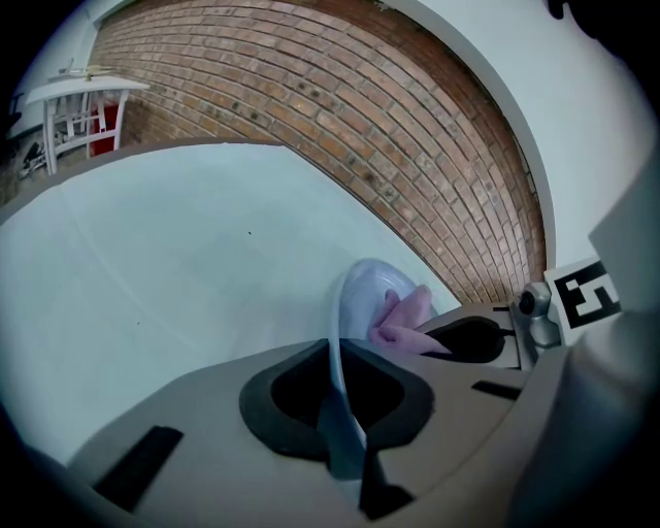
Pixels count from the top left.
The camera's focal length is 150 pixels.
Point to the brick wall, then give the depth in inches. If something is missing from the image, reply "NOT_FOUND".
(x=339, y=124), 17.1 inches
